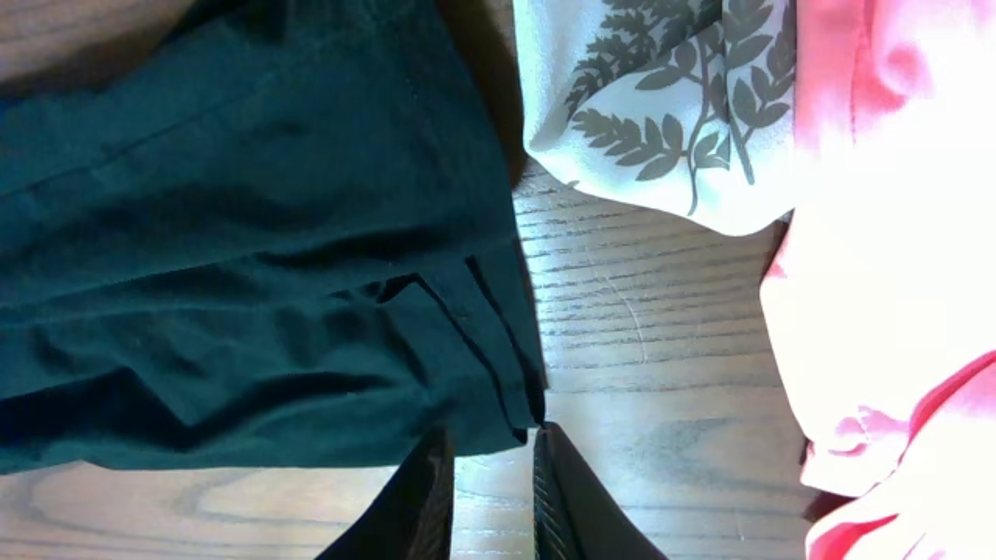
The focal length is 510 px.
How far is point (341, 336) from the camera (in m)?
0.18
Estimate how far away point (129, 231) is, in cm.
16.0
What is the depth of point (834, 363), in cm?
16.4
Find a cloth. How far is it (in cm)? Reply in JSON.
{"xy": [659, 77], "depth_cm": 11.6}
